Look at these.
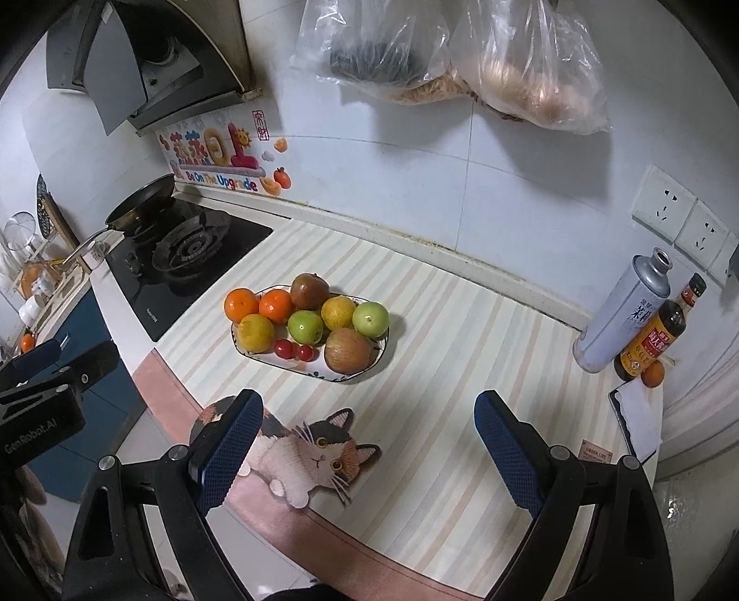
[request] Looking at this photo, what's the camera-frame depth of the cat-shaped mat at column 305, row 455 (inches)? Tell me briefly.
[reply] Estimated at 14.3 inches.
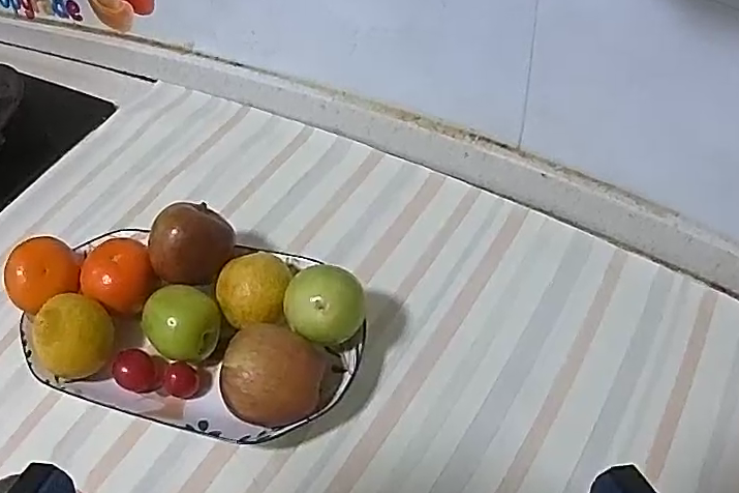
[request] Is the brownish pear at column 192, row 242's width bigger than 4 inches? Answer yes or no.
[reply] no
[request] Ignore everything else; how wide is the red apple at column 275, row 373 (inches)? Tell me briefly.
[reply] Approximately 2.7 inches.
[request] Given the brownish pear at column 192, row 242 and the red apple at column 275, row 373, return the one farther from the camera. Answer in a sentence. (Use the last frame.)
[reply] The brownish pear lies farther out.
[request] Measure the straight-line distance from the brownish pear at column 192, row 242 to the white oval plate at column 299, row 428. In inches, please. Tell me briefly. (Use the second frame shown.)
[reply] Approximately 6.0 inches.
